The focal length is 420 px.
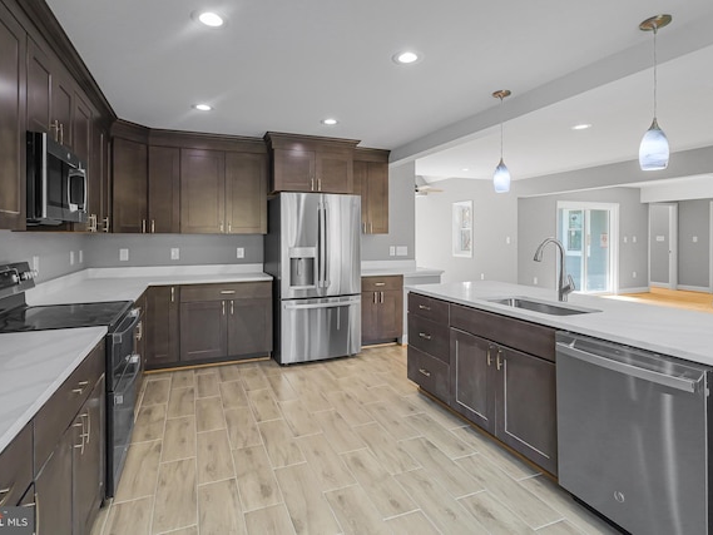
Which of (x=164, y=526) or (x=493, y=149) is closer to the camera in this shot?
(x=164, y=526)

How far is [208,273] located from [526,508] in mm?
3825

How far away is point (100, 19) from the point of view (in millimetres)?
2080

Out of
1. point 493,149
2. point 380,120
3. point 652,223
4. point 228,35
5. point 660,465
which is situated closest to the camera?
point 660,465

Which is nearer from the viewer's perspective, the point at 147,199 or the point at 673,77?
the point at 673,77

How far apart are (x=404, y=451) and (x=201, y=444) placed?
4.23 ft

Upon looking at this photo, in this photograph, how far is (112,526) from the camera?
73.4 inches

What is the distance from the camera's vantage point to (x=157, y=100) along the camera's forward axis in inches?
129

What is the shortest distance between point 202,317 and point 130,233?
3.65 ft

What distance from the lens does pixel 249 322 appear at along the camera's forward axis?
4343 millimetres

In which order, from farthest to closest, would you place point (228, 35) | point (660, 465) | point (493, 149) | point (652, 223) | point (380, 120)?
point (652, 223)
point (493, 149)
point (380, 120)
point (228, 35)
point (660, 465)

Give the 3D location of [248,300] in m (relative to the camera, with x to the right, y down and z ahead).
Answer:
(-1.12, 0.34, 4.32)

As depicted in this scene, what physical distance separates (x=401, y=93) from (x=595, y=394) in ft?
7.85

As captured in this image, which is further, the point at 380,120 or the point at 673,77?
the point at 380,120

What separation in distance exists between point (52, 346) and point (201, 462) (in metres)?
1.21

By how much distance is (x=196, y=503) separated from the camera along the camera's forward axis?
206 cm

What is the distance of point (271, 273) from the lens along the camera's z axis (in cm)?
464

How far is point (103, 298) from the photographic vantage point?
110 inches

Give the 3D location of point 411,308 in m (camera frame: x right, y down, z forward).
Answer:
(0.45, 0.34, 3.45)

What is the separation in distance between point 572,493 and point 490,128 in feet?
8.89

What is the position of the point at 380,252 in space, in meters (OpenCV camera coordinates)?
(0.31, -0.20, 5.48)

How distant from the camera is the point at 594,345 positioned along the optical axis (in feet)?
6.24

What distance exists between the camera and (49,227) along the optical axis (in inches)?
98.4
